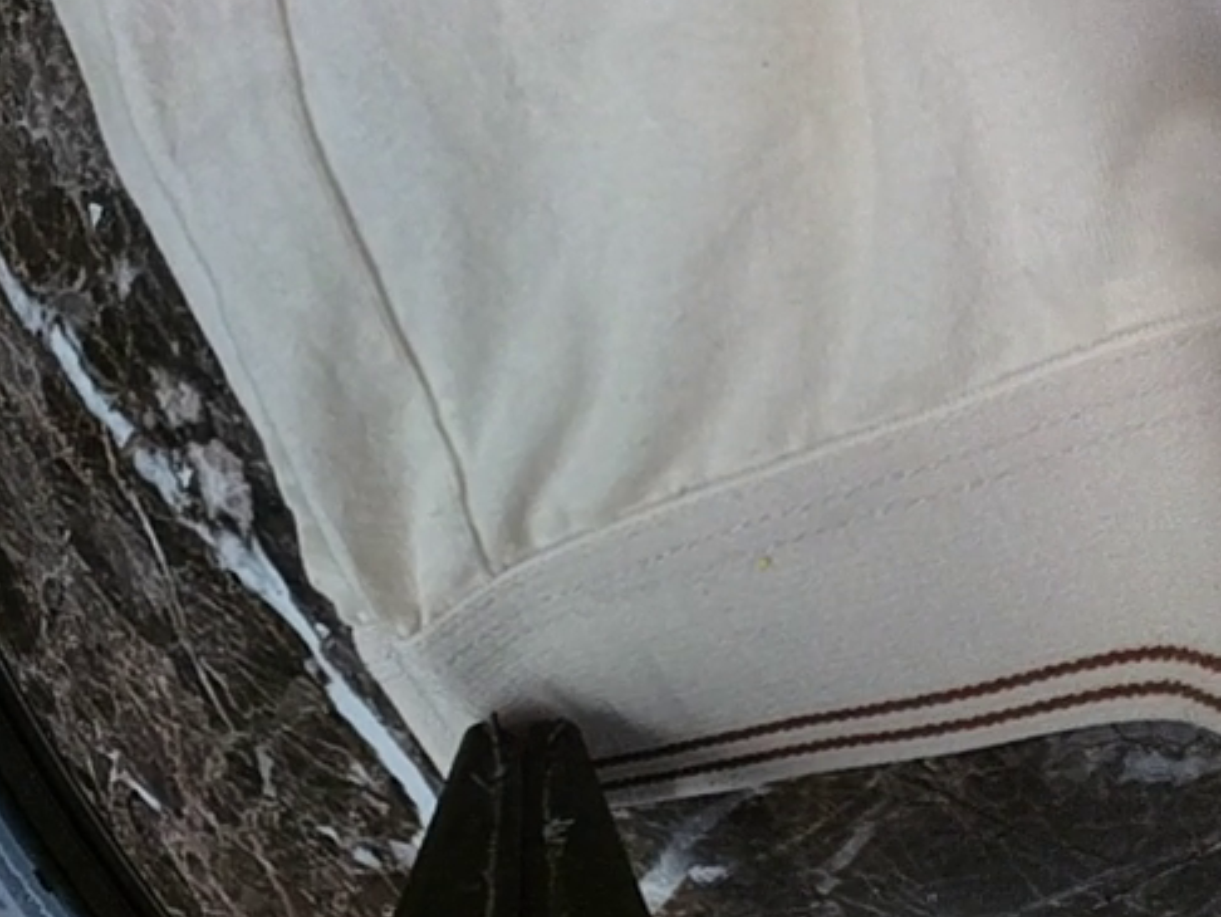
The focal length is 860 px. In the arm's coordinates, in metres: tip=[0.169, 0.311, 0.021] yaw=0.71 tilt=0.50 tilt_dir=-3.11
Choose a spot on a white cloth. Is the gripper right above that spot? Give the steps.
White cloth: pixel (742, 212)
Spot straight below the gripper: (539, 767)
Offset right in the image ≈ 0.023 m
Offset up in the image ≈ 0.068 m
Image right, in the arm's axes = (cos(yaw), sin(yaw)) = (cos(0.71), sin(0.71)) = (0.758, 0.652)
Image up, in the arm's axes = (-sin(yaw), cos(yaw)) = (-0.652, 0.758)
Move = offset right × image right + offset up × image up = 0.023 × (0.758, 0.652) + 0.068 × (-0.652, 0.758) = (-0.027, 0.067) m
Goal = tip + move = (0.169, 0.311) + (-0.027, 0.067) = (0.142, 0.378) m
Length of the move = √((-0.027)² + 0.067²) = 0.072 m
Lined up (within 0.02 m)? 0.072 ≥ 0.02, so no
